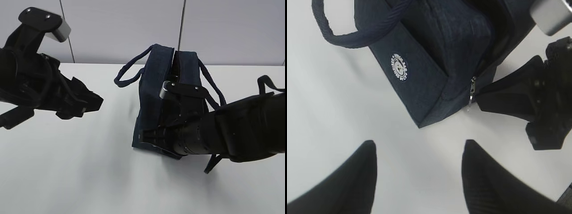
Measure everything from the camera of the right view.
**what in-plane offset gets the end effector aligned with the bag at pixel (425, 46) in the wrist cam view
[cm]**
right 0.4 cm; up 3.7 cm

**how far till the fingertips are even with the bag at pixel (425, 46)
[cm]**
approx. 11.0 cm

